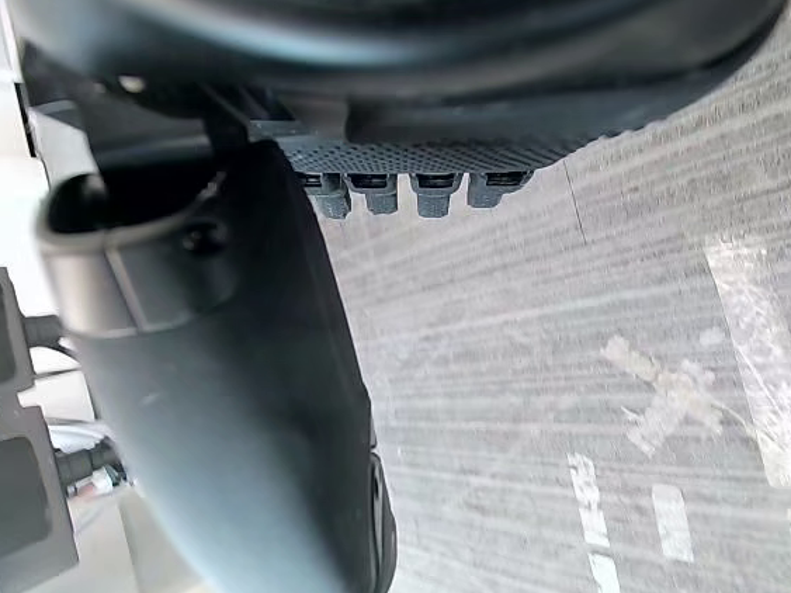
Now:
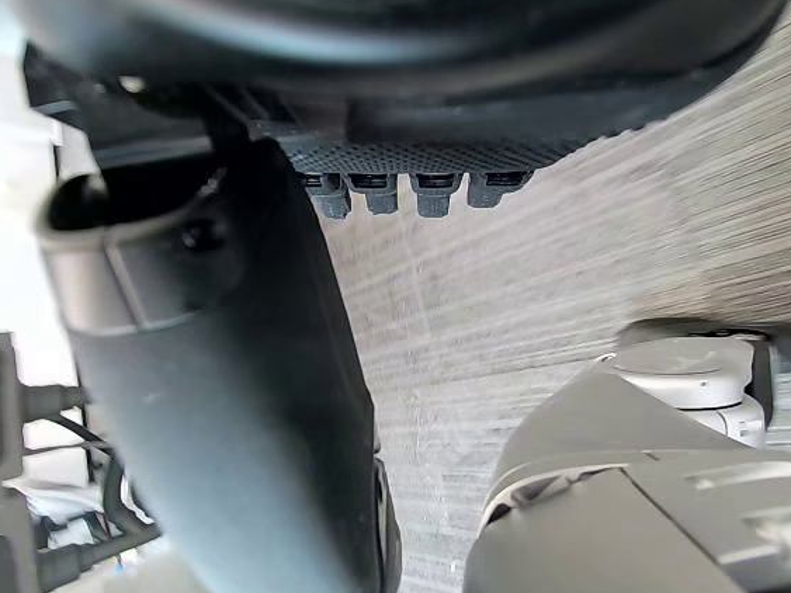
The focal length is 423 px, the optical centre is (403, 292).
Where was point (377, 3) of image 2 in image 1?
on the gripper
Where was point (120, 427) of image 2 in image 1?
on the gripper
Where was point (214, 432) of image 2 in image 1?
on the gripper
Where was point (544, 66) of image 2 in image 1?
on the gripper
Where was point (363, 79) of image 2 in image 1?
on the gripper
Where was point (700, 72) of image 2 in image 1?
on the gripper
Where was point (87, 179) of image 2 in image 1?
on the gripper
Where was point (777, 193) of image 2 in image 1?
hidden
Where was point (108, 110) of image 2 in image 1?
on the gripper
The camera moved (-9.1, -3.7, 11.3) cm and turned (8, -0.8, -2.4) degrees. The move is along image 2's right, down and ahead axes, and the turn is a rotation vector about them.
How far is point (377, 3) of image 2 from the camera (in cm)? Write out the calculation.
Match in image 1: it moves with the camera, so can't triangulate
Depth ≈ 4.3 cm
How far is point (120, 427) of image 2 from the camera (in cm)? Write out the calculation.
Match in image 1: it moves with the camera, so can't triangulate
Depth ≈ 5.5 cm
